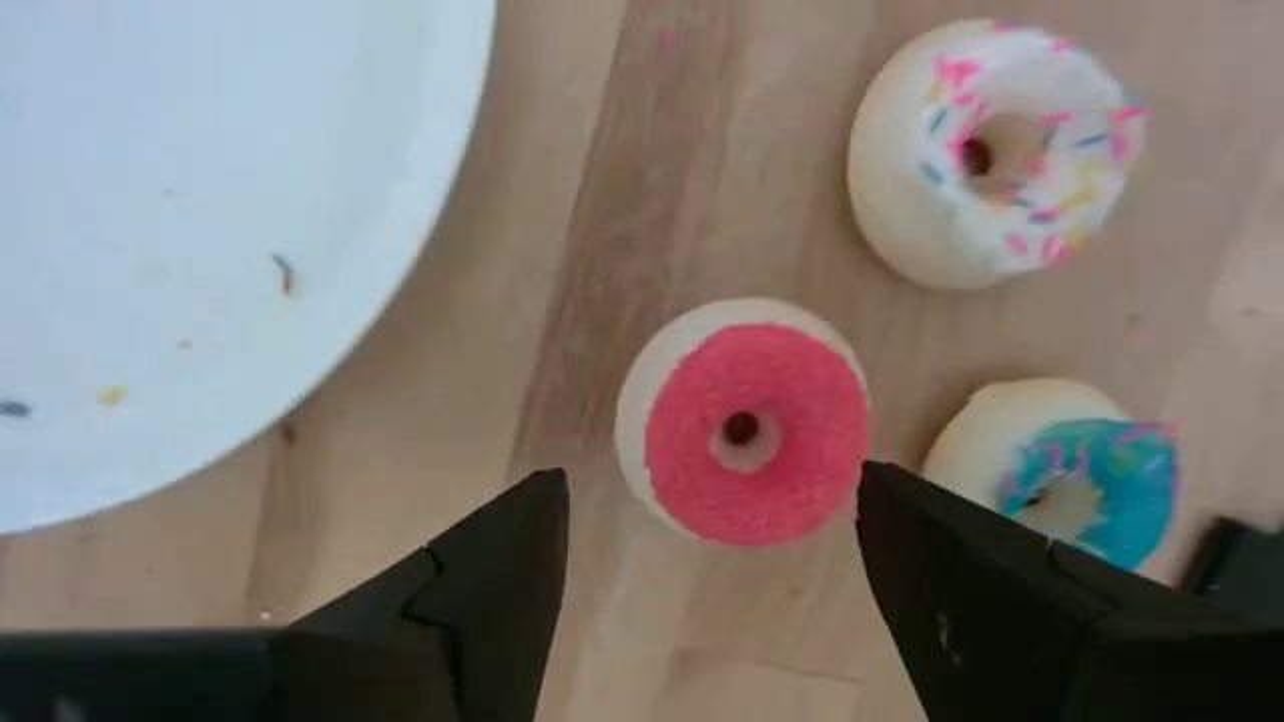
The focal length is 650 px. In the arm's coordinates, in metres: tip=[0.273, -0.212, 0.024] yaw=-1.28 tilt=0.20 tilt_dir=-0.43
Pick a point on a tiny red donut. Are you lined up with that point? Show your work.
Tiny red donut: at (743, 420)
Going straight down, the gripper lands at: (696, 463)
Gap right in the picture ≈ 0.010 m
Gap up in the picture ≈ 0.005 m
Picture right, in the arm's axes = (cos(yaw), sin(yaw)) = (cos(-1.28), sin(-1.28)) = (0.287, -0.958)
Picture up, in the arm's axes = (-sin(yaw), cos(yaw)) = (0.958, 0.287)
Move = gap right × picture right + gap up × picture up = 0.010 × (0.287, -0.958) + 0.005 × (0.958, 0.287) = (0.008, -0.008) m
New position = tip + move = (0.273, -0.212) + (0.008, -0.008) = (0.281, -0.220) m
Length of the move = √(0.008² + (-0.008)²) = 0.011 m
Lined up (within 0.02 m)? 0.011 < 0.02, so yes
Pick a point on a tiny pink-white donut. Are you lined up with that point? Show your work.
Tiny pink-white donut: at (998, 149)
Going straight down, the gripper lands at: (696, 463)
Gap right in the picture ≈ 0.062 m
Gap up in the picture ≈ 0.057 m
Picture right, in the arm's axes = (cos(yaw), sin(yaw)) = (cos(-1.28), sin(-1.28)) = (0.287, -0.958)
Picture up, in the arm's axes = (-sin(yaw), cos(yaw)) = (0.958, 0.287)
Move = gap right × picture right + gap up × picture up = 0.062 × (0.287, -0.958) + 0.057 × (0.958, 0.287) = (0.072, -0.043) m
New position = tip + move = (0.273, -0.212) + (0.072, -0.043) = (0.345, -0.255) m
Length of the move = √(0.072² + (-0.043)²) = 0.084 m
Lined up (within 0.02 m)? 0.084 ≥ 0.02, so no
